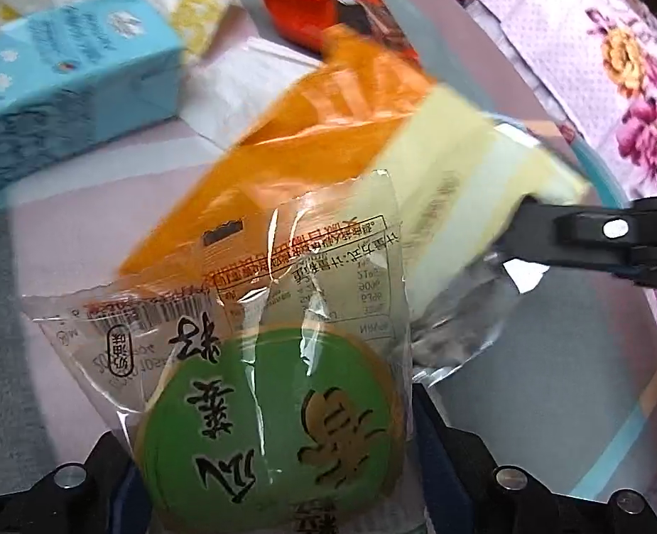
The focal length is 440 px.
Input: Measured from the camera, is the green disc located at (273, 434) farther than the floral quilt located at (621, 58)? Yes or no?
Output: no
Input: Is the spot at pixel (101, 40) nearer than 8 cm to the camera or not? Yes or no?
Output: no
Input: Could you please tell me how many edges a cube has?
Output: Twelve edges
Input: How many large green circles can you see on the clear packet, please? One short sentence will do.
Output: There is one large green circle on the clear packet.
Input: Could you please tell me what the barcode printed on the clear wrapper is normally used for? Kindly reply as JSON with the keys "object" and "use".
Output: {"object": "barcode", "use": "being scanned to identify the product"}
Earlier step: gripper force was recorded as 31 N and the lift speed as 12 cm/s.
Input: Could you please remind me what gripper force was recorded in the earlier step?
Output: 31 N
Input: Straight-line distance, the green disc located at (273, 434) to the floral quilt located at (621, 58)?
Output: 70.2 cm
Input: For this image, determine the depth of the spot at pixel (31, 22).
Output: 11.4 cm
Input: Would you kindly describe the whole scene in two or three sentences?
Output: A clear plastic packet with a green circle and Chinese characters lies in front of an orange and pale yellow packet, with black gripper parts around the edges. A light blue package sits at the upper left, and a pink cloth with flowers is at the upper right. Everything rests on a fabric surface with muted pink, grey and blue areas.
